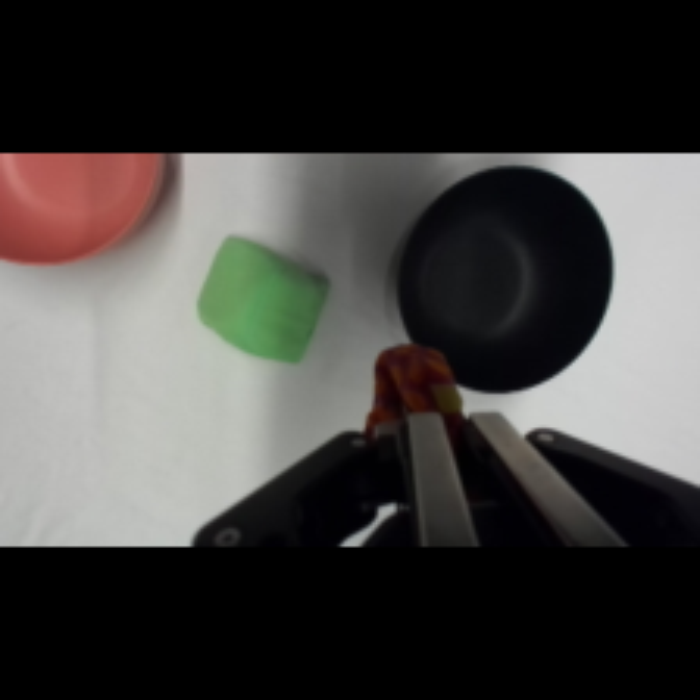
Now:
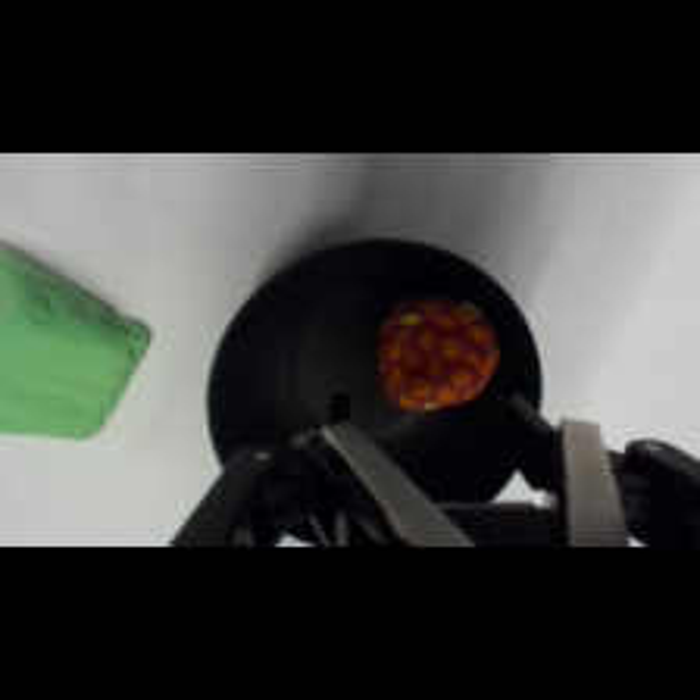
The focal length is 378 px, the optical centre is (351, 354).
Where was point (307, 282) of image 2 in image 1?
[438, 219]
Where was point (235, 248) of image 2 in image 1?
[378, 213]
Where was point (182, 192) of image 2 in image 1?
[341, 182]
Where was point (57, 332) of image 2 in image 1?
[290, 279]
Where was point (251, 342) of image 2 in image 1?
[409, 263]
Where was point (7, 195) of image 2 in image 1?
[238, 205]
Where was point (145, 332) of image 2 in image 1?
[327, 282]
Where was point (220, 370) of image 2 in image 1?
[401, 277]
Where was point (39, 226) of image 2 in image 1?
[257, 222]
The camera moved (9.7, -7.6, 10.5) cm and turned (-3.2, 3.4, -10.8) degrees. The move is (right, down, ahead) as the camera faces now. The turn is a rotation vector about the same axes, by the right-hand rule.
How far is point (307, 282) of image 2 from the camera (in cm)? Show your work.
In image 1: (438, 219)
Lens distortion: small
Corrected for the turn = (438, 219) rotated by (3.2, -3.4, 10.8) degrees = (442, 214)
Parallax in x = 442 - 307 = 135 px
Pixels from centre = 442 - 351 = 91 px
Depth = (focal length × move right - pixels from centre × move ahead) / parallax = (378 × 9.7 - 91 × 10.5) / 135 = (3666.6 - 955.5) / 135 = 2711.1 / 135 = 20.1 cm
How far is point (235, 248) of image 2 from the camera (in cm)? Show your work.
In image 1: (378, 213)
Lens distortion: small
Corrected for the turn = (378, 213) rotated by (3.2, -3.4, 10.8) degrees = (384, 195)
Parallax in x = 384 - 235 = 149 px
Pixels from centre = 384 - 351 = 33 px
Depth = (focal length × move right - pixels from centre × move ahead) / parallax = (378 × 9.7 - 33 × 10.5) / 149 = (3666.6 - 346.5) / 149 = 3320.1 / 149 = 22.3 cm
